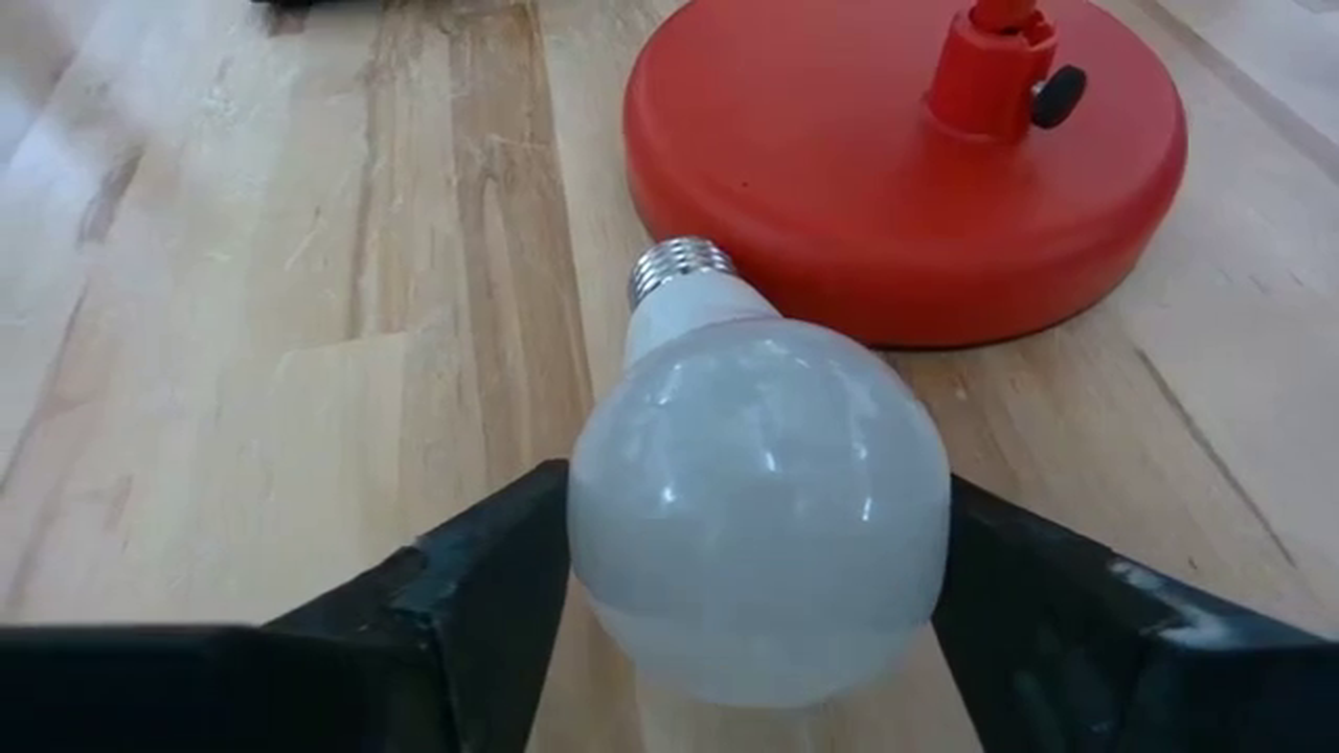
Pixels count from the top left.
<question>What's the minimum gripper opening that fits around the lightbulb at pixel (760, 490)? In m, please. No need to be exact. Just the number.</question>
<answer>0.05</answer>
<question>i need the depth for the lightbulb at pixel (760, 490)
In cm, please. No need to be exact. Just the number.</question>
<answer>8</answer>
